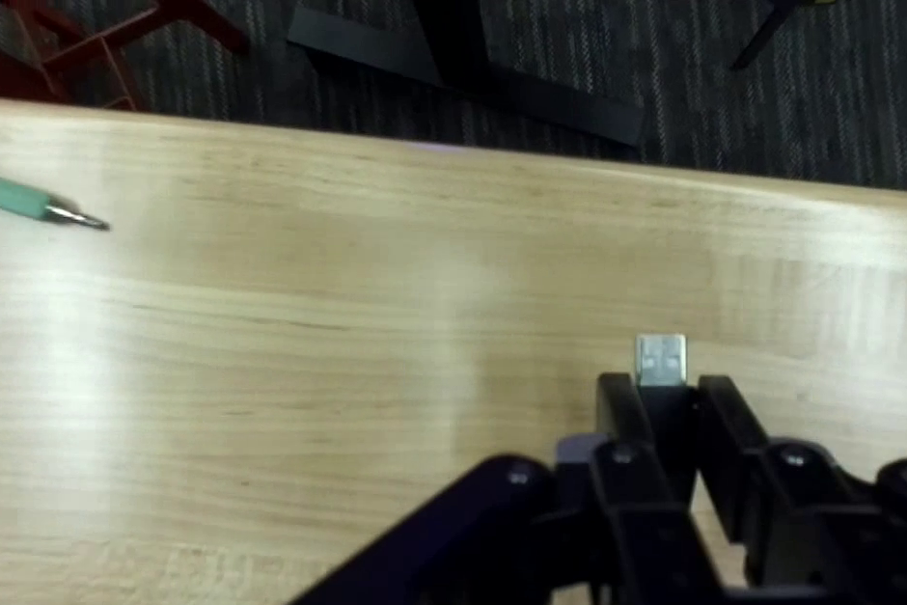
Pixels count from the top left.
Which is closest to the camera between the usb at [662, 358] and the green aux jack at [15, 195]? The usb.
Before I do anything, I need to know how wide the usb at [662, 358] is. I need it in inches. 0.5 in.
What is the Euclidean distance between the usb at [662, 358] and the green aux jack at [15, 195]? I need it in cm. 19.3 cm.
